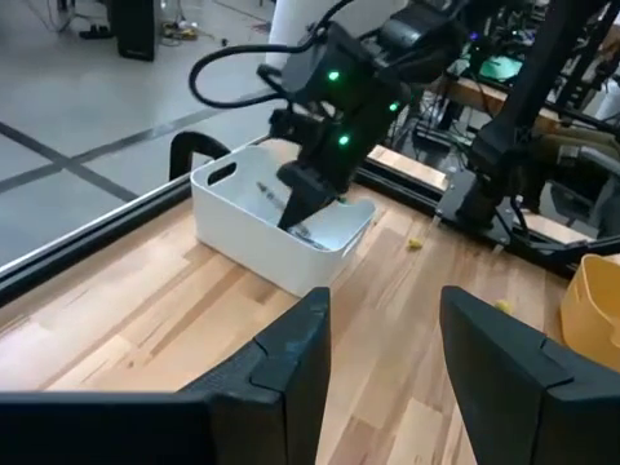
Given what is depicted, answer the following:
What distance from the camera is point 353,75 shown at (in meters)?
0.406

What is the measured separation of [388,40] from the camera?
16.38 inches

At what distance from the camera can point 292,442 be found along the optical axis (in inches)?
2.50

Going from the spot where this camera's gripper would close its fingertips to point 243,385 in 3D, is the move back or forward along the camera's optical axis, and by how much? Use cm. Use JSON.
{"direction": "back", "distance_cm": 4.8}

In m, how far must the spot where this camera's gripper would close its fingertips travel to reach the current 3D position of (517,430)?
0.047

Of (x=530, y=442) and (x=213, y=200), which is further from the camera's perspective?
(x=213, y=200)

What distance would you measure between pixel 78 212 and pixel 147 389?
1707 mm

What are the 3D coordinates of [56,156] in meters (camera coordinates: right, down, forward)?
(-1.217, -0.364, 2.137)

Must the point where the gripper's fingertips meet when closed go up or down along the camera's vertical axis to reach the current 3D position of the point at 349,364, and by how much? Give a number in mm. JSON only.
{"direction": "down", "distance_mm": 114}

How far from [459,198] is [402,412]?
0.423 metres

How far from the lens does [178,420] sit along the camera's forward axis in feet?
0.118

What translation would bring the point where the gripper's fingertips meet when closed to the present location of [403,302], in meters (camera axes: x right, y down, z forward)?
(0.095, 0.067, 0.400)

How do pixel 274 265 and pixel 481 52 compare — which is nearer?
pixel 274 265

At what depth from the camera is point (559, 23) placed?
482 millimetres

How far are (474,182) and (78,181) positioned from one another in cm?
190.3

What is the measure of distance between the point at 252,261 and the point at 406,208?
0.313 meters

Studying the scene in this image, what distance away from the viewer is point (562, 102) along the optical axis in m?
1.538

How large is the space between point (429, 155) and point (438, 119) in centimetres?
39.1

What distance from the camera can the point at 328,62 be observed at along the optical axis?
1.288 feet

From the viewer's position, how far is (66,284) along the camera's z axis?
43.5 cm

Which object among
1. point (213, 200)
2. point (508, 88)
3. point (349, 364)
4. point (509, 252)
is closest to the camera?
point (349, 364)

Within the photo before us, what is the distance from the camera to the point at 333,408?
0.379 meters

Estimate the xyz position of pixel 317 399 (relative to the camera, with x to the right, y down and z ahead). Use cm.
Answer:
(0.2, 3.3, 8.3)

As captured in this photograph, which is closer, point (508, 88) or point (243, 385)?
point (243, 385)

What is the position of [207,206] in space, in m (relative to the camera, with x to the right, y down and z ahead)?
(-0.114, -0.030, 0.483)

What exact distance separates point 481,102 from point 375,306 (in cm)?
130.6

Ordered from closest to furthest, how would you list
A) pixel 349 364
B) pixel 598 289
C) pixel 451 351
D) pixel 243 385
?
pixel 243 385
pixel 451 351
pixel 349 364
pixel 598 289
